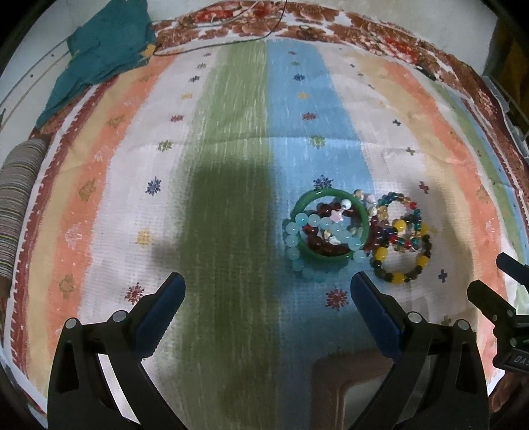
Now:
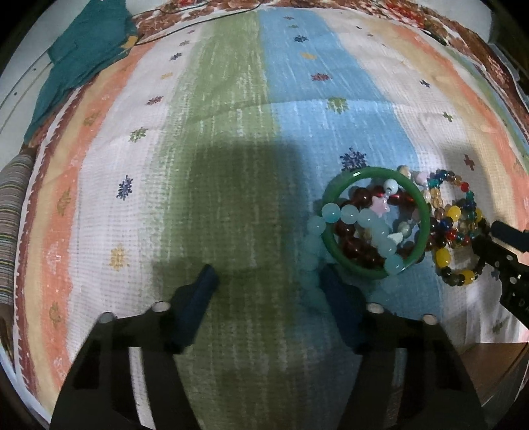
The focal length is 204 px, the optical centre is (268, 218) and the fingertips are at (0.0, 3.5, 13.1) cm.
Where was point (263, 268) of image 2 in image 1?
[254, 249]
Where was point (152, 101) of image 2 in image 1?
[175, 119]
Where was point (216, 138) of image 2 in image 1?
[227, 158]
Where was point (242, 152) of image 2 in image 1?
[245, 171]
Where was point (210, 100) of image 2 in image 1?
[223, 127]
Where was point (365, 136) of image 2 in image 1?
[334, 167]
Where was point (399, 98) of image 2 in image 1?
[369, 137]
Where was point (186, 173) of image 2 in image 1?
[204, 181]
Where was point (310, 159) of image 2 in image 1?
[292, 181]
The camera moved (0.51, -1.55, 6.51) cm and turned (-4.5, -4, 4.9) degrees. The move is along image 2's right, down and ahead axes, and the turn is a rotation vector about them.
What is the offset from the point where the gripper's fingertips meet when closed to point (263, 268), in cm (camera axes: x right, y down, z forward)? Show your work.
Match in image 1: (254, 249)
Lens distortion: small
Corrected for the turn = (254, 249) rotated by (4.5, 4, -4.9) degrees = (270, 233)
Disparity in y = 233 - 268 = -35 px
Pixels from centre = 233 - 218 = 15 px
Depth = (focal length * move down - pixels from centre * move ahead) / disparity = (204 * (-1.55) - 15 * 6.51) / (-35) = (-316.2 - 97.65) / (-35) = -413.85 / (-35) = 11.8 cm
Right of the camera = (x - centre x) * depth / focal length = (263 - 268) * 11.8 / 204 = -0.3 cm
Down from the camera = (y - centre y) * depth / focal length = (268 - 218) * 11.8 / 204 = 2.9 cm
Offset = (right, down, depth) - fingertips = (-0.3, 2.9, 11.8) - (0.0, 3.5, 13.1) = (-0.3, -0.6, -1.3) cm
Is that point where the fingertips would close? yes
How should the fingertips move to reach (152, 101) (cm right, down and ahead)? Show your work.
Match in image 1: (175, 119)
Lens distortion: too large to triangulate
Estimated depth: about 18.0 cm
Right of the camera: about -13.5 cm
Down from the camera: about -13.6 cm
Offset = (right, down, depth) - fingertips = (-13.5, -13.6, 18.0) - (0.0, 3.5, 13.1) = (-13.5, -17.1, 4.9) cm
Is that point where the fingertips would close? no
